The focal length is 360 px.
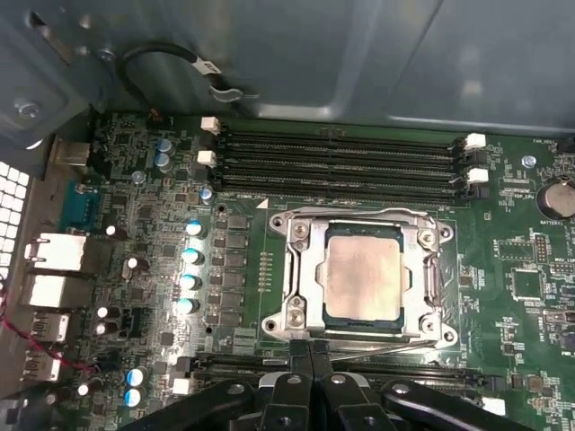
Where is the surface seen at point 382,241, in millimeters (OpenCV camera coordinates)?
(52, 12, 190)

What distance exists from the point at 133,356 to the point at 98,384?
0.81 inches

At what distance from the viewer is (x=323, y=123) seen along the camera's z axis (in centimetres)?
21.4

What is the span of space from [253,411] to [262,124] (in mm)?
156

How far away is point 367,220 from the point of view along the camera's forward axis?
0.196m

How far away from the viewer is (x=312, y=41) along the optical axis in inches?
6.09

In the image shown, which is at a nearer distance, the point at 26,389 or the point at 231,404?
the point at 231,404

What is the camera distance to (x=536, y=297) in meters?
0.192

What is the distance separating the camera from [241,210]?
0.201 m

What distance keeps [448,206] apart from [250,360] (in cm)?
13.8

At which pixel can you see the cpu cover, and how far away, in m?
(296, 270), 0.189 m

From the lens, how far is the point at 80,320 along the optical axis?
18.3 centimetres

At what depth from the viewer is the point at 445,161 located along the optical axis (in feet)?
0.670

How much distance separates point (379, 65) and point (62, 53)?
0.134m

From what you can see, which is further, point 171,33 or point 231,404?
point 171,33

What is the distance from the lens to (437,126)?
0.690ft

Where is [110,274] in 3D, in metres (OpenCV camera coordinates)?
(-0.094, 0.030, 0.192)

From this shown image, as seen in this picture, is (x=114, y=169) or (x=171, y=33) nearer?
(x=171, y=33)
